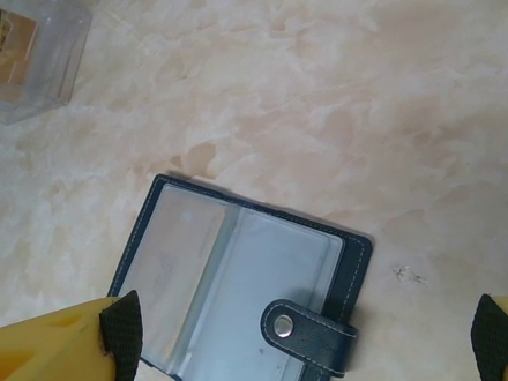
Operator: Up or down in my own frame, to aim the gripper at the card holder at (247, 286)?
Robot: down
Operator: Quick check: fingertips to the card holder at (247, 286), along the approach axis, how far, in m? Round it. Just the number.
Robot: 0.11
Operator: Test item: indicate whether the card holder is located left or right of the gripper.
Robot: left
